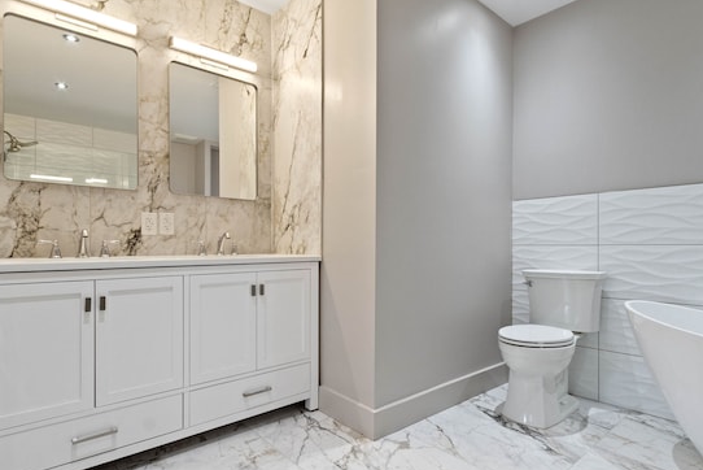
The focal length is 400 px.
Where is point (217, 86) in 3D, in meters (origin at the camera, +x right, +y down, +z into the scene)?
(-0.82, -0.91, 2.43)

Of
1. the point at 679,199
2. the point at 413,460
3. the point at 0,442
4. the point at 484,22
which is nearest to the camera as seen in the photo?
the point at 0,442

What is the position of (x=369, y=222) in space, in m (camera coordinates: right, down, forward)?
(0.09, -0.06, 1.98)

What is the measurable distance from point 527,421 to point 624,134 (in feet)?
5.57

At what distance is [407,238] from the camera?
211 centimetres

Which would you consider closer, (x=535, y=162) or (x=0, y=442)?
(x=0, y=442)

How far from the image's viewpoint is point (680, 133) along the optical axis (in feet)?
7.12

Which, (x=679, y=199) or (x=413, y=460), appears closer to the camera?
(x=413, y=460)

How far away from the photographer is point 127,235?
208 centimetres

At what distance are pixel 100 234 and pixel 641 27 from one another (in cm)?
314

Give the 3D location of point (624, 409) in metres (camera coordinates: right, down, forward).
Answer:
(1.54, 0.98, 2.30)

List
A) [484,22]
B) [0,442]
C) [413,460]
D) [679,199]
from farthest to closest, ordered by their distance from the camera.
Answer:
1. [484,22]
2. [679,199]
3. [413,460]
4. [0,442]

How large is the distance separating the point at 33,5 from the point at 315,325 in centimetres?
207

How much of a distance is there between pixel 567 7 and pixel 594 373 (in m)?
2.29

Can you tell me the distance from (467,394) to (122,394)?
1.84 metres

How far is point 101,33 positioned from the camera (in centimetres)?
201

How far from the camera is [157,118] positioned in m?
2.21

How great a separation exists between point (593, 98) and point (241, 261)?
2.28 metres

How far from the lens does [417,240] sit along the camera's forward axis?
7.08ft

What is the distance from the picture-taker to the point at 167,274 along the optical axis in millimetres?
1702

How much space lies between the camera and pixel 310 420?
2134 mm

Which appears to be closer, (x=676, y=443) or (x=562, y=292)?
(x=676, y=443)

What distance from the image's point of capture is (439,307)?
7.50 feet
